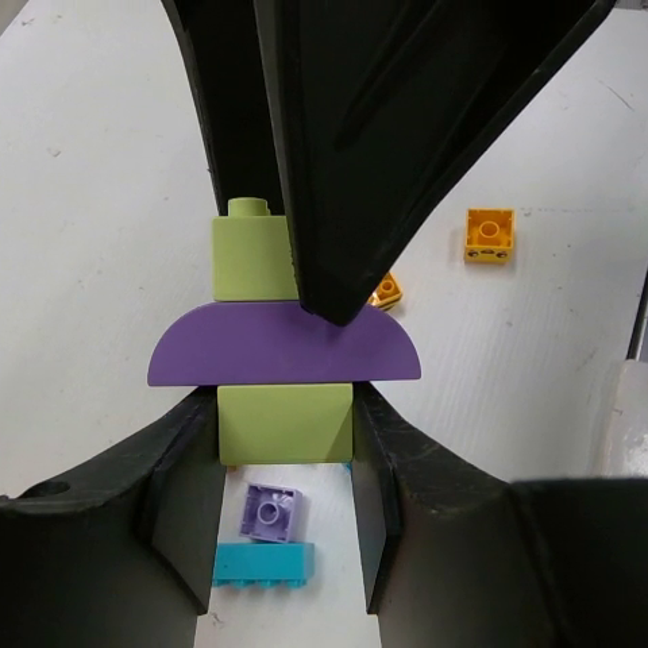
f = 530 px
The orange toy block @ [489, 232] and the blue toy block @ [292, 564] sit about 25.4 centimeters from each other.
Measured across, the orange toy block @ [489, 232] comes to 3.2 centimeters.
